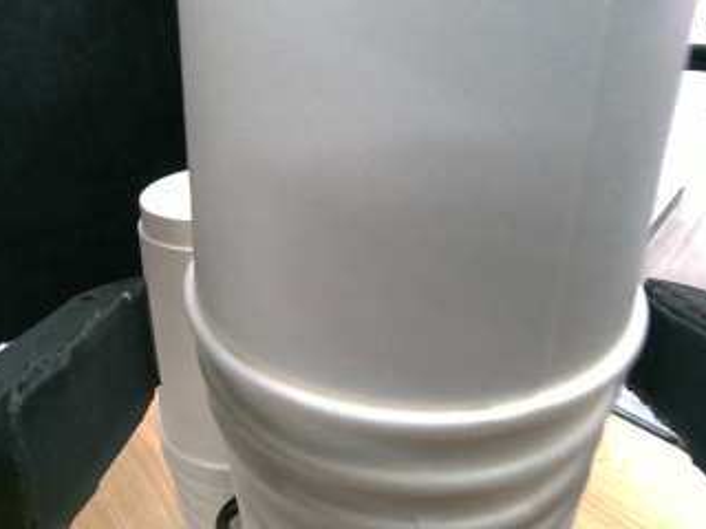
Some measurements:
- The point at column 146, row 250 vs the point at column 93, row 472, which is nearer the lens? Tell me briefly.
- The point at column 93, row 472 is the nearer one.
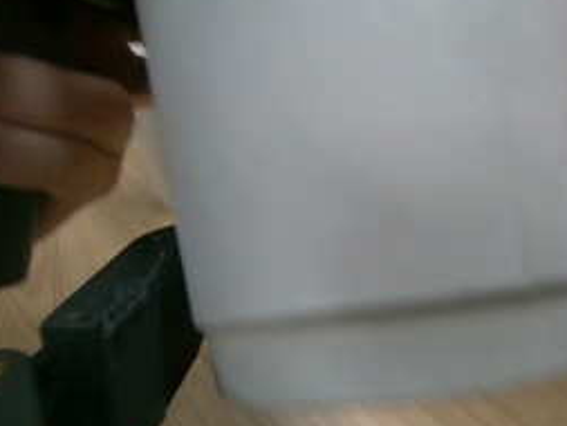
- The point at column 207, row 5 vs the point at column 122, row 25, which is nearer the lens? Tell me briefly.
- The point at column 207, row 5 is the nearer one.
